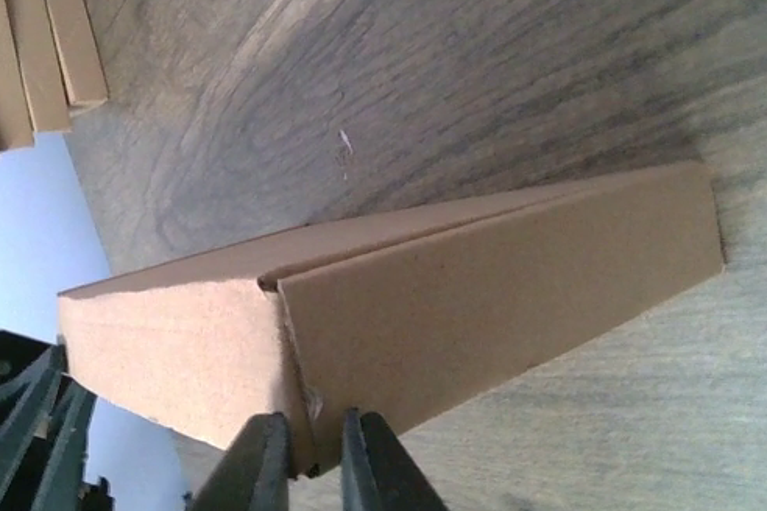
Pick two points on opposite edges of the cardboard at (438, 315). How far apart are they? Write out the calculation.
Physical span ≈ 16.9 cm
Edges: (113, 401), (719, 241)
Span in pixels = √((719 - 113)² + (401 - 241)²) = 627 px
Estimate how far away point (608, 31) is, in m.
0.168
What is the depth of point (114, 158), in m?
0.570
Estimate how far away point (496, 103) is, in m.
0.205
